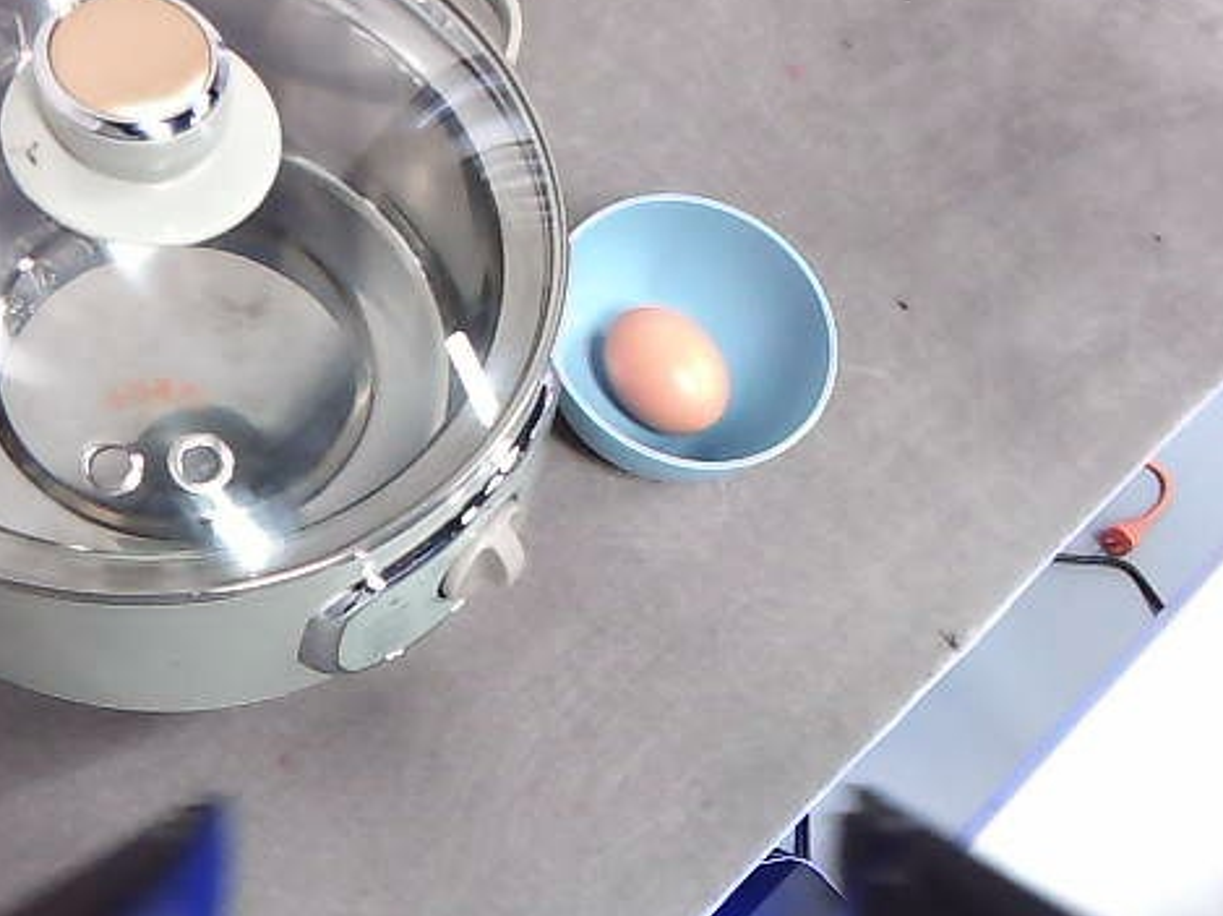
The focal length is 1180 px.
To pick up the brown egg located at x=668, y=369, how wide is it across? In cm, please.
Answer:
Around 4.8 centimeters, I'd say.
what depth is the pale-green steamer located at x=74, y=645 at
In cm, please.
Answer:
It's roughly 33.7 centimeters from the lens.
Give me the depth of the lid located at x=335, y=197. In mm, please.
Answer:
The camera is 456 millimeters from the lid located at x=335, y=197.
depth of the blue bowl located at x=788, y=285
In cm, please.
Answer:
47.4 centimeters.
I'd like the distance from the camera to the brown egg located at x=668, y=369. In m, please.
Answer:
Depth: 0.480 meters.
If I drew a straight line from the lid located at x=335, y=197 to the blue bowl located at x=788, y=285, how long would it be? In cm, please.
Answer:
My estimate is 18.1 centimeters.
